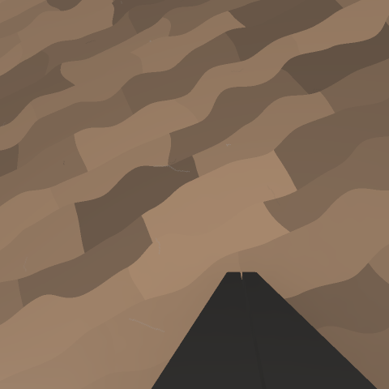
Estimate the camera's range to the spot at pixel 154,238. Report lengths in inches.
4.1
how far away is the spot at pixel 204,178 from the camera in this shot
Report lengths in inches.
4.3
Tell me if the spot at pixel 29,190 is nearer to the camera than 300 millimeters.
yes
